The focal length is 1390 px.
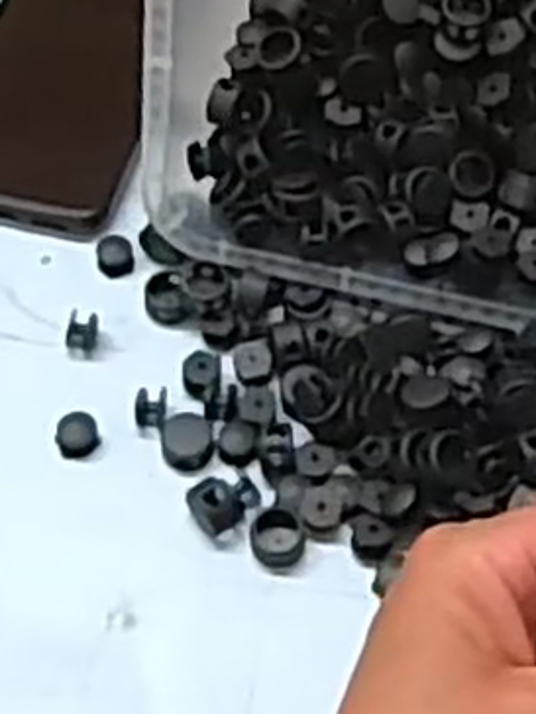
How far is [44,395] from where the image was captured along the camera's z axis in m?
0.478

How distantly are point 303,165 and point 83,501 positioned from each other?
13.4 centimetres

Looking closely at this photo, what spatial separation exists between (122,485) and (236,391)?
48 millimetres

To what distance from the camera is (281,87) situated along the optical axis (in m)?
0.484

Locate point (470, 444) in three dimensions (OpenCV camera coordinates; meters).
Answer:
(0.064, 0.028, 0.443)

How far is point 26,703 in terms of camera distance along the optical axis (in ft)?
1.378

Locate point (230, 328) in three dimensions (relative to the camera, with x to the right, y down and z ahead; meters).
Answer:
(-0.013, -0.010, 0.481)

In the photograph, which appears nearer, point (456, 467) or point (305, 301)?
point (456, 467)

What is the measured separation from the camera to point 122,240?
507mm

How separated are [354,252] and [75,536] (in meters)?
0.132

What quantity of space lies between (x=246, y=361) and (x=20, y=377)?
0.077 m

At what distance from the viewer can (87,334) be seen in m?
0.481

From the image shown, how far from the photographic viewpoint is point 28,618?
1.422 feet

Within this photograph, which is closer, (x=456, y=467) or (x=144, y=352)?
(x=456, y=467)

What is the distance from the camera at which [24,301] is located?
0.501 m

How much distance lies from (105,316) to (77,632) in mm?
116

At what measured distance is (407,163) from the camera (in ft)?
1.574

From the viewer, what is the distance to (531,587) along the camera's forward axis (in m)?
0.351

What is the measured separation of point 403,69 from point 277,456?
0.146m

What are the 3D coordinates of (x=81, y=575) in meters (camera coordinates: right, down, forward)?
(-0.057, 0.067, 0.441)
